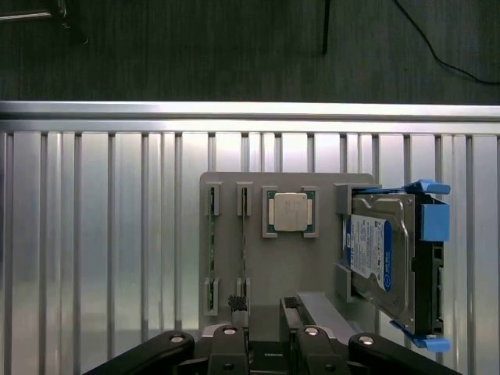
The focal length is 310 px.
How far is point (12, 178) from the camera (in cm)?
36.0
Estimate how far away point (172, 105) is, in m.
0.37
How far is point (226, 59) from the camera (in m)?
1.22
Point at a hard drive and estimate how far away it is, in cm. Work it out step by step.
Position in the image: (380, 233)
Edge pixels: (392, 194), (392, 319)
Size in pixels = 319 - 194 = 125 px
Physical size ≈ 10.0 cm
Distance from the camera = focal length * physical size / size in pixels = 310 * 10.0 / 125 = 24.8 cm
